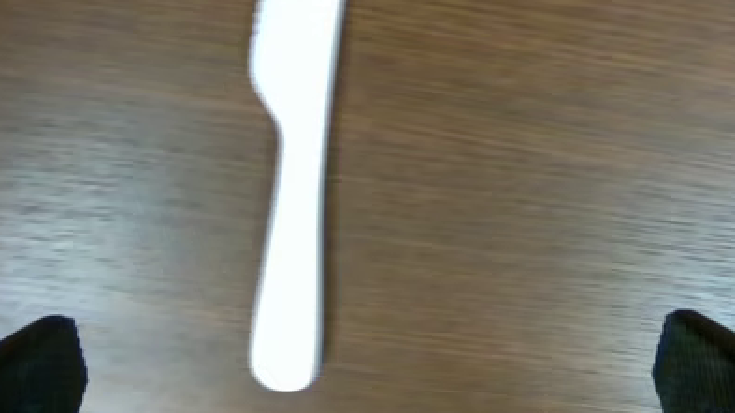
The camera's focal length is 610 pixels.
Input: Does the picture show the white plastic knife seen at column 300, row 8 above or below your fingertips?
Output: Above
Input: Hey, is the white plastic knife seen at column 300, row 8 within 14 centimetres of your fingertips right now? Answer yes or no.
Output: Yes
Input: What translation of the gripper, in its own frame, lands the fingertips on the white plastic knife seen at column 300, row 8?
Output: 1.9 centimetres to the left / 3.1 centimetres up / 8.8 centimetres forward
